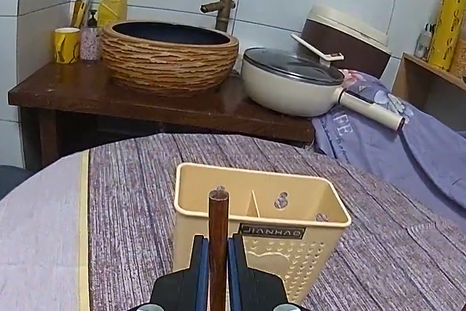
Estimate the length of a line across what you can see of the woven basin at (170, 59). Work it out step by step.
Real size ≈ 35.2 cm
Edges: (100, 51), (232, 68)
Size in the image = √((232 − 100)² + (68 − 51)²) = 133 px
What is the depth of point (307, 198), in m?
0.335
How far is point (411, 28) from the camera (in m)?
1.223
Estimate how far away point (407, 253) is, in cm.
48.0
